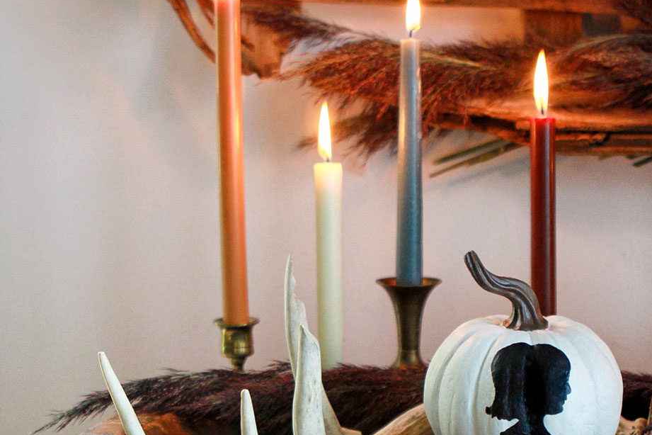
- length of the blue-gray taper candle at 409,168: 18 cm.
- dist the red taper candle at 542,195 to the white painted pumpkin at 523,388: 22 cm.
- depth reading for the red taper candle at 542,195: 101 cm.
